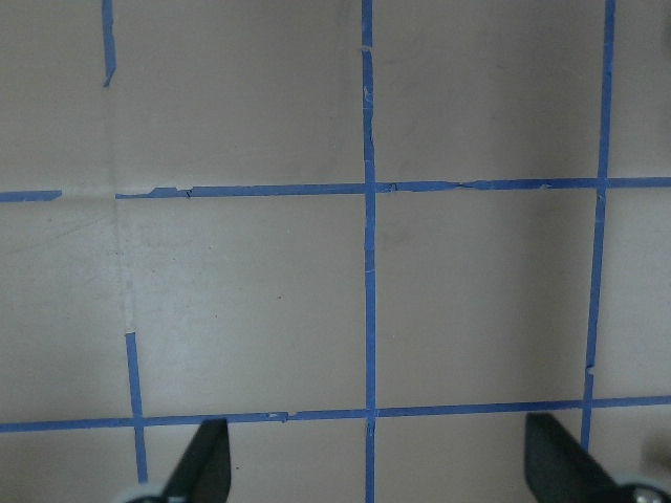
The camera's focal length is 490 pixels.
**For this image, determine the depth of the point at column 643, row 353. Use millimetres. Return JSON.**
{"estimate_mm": 527}

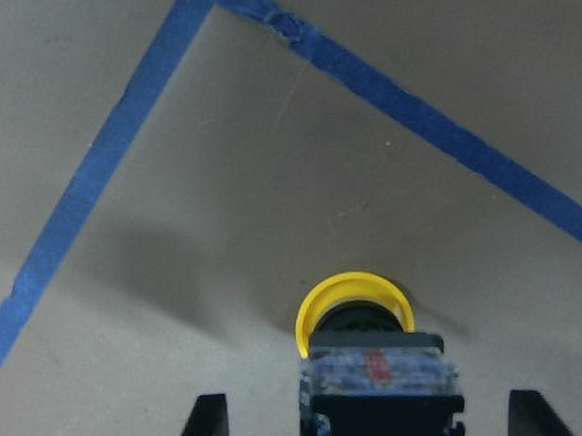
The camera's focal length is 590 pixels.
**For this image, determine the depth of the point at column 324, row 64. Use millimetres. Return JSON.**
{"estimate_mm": 184}

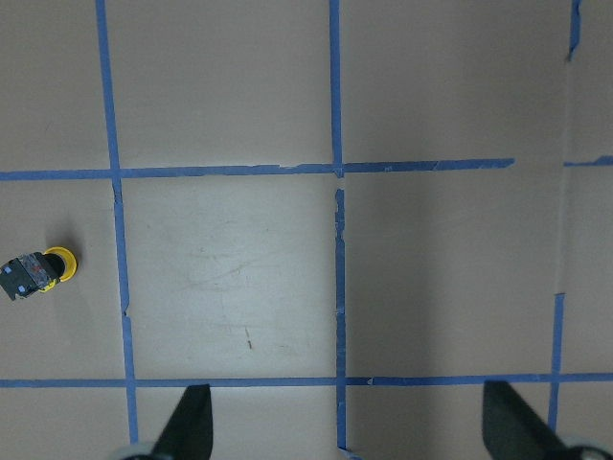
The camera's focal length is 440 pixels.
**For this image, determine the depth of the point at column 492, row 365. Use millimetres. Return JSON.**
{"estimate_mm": 512}

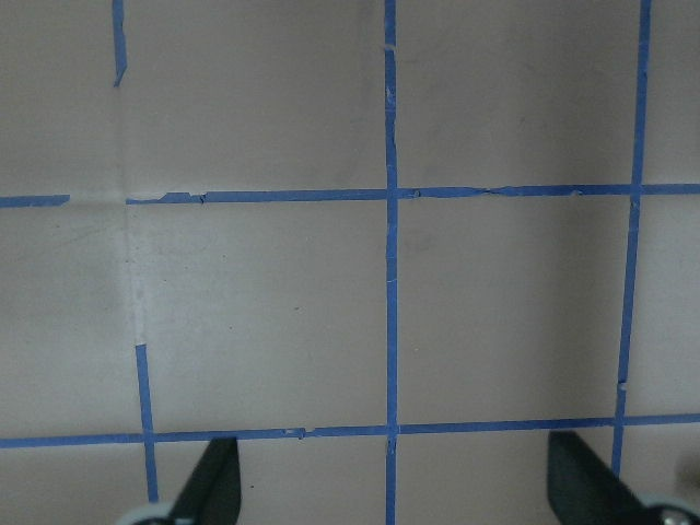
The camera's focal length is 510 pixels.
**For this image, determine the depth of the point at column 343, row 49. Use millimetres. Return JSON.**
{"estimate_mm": 462}

